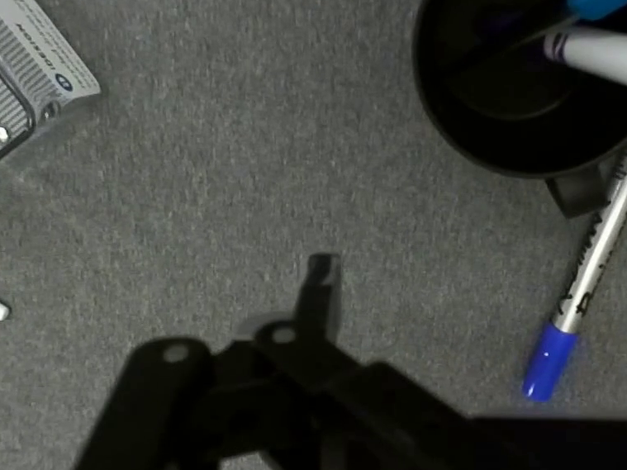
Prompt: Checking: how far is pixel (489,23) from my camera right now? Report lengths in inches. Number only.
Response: 9.6

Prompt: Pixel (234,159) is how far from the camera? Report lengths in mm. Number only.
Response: 332

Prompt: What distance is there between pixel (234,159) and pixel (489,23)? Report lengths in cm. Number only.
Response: 15.3

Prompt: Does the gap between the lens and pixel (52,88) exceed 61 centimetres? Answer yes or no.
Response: no

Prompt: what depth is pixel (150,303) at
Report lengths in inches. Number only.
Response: 14.8

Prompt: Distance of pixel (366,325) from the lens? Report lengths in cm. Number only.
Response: 35.3

